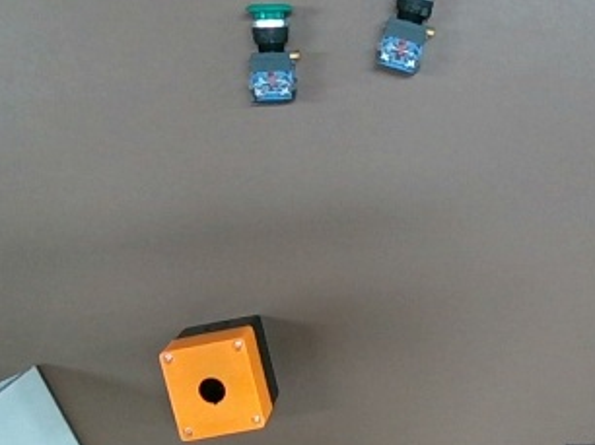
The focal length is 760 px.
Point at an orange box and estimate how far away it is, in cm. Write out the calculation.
Pixel: (218, 368)
Opposite edges: (167, 390), (270, 369)
Size in pixels = √((270 - 167)² + (390 - 369)²) = 105 px
Actual size ≈ 8.4 cm
Distance from the camera = focal length × actual size / size in pixels = 760 × 8.4 / 105 = 60.8 cm
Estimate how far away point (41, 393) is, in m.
0.659
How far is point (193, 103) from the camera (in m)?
0.634
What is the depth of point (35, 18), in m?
0.630
